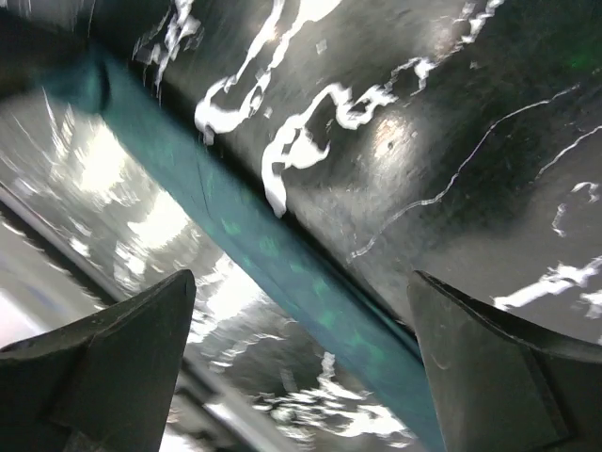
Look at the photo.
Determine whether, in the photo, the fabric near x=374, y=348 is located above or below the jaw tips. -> below
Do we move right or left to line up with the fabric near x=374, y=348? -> right
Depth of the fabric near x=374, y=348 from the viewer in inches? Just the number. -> 7.7
